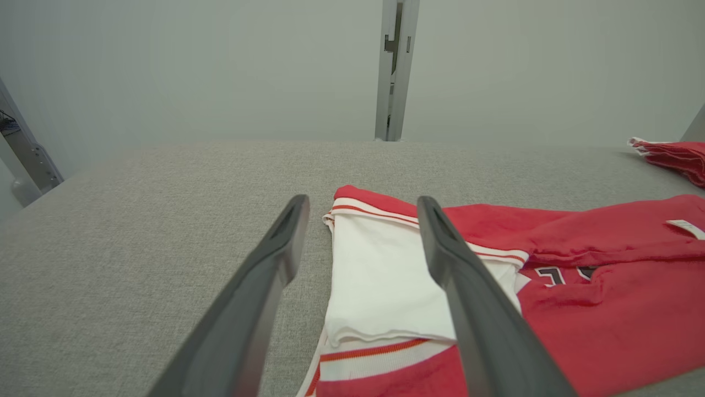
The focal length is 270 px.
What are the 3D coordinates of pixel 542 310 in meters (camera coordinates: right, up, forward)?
(0.136, -0.086, 0.186)

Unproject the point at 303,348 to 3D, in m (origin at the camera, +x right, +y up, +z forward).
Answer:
(-0.033, -0.107, 0.179)

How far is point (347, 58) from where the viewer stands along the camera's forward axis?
666 mm

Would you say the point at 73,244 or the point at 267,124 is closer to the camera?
the point at 73,244

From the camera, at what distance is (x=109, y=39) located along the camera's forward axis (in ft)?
2.010

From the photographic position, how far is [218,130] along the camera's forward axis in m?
0.756

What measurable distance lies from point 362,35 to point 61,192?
63.1 cm

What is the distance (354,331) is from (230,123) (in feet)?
2.403

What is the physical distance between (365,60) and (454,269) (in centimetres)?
68.5

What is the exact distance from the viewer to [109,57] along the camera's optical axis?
2.078ft

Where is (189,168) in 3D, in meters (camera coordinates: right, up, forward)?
(-0.226, 0.029, 0.367)

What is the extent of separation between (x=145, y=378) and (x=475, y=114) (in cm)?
82.9

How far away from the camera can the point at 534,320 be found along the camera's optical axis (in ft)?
0.596

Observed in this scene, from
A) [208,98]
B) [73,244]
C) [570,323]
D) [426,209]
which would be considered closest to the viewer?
[426,209]

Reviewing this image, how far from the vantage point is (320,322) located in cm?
19.2

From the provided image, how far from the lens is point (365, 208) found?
24.5cm

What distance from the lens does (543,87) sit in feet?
2.347

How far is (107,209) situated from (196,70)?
1.659 feet

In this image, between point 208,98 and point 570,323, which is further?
point 208,98

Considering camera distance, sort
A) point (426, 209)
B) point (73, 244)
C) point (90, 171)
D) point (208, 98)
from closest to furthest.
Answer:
point (426, 209) → point (73, 244) → point (90, 171) → point (208, 98)

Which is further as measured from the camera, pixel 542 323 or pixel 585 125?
pixel 585 125

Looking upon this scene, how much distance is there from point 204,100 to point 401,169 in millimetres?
614

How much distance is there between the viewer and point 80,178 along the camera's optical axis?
364 mm
